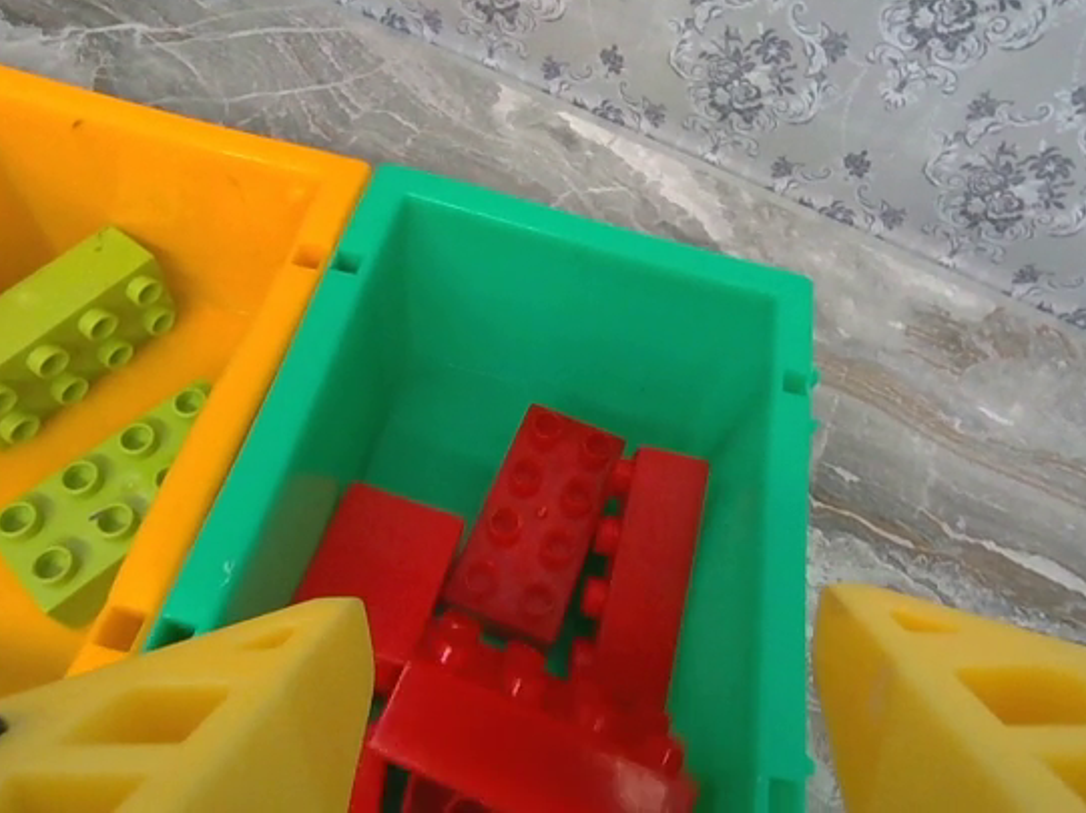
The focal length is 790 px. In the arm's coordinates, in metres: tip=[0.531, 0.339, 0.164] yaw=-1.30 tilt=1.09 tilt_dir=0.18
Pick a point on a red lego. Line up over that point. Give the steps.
Red lego: at (514, 573)
Spot straight below the gripper: (527, 750)
Gap right in the image ≈ -0.002 m
Gap up in the image ≈ 0.045 m
Image right, in the arm's axes = (cos(yaw), sin(yaw)) = (cos(-1.30), sin(-1.30)) = (0.267, -0.964)
Image up, in the arm's axes = (-sin(yaw), cos(yaw)) = (0.964, 0.267)
Move = gap right × image right + gap up × image up = -0.002 × (0.267, -0.964) + 0.045 × (0.964, 0.267) = (0.043, 0.014) m
Target = tip + move = (0.531, 0.339) + (0.043, 0.014) = (0.574, 0.353) m
Length of the move = √(0.043² + 0.014²) = 0.045 m
Lined up already (within 0.02 m)? 0.045 ≥ 0.02, so no
